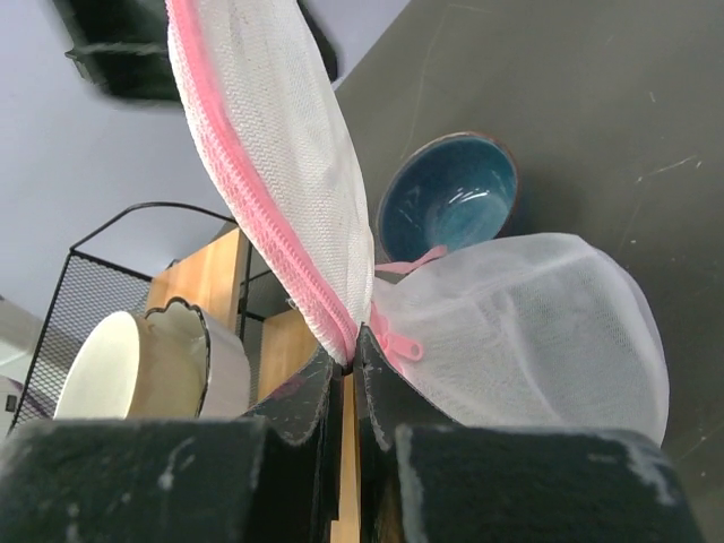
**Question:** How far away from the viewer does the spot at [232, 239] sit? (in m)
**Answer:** Estimated at 0.395 metres.

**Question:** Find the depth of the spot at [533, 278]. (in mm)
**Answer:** 241 millimetres from the camera.

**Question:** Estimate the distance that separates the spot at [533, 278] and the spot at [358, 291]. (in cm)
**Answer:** It comes to 13.7 centimetres.

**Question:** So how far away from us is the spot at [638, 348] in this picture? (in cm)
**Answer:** I'd estimate 22.6 centimetres.

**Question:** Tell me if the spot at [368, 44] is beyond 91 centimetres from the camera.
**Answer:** No

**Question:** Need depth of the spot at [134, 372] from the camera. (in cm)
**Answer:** It's about 25.8 centimetres away.

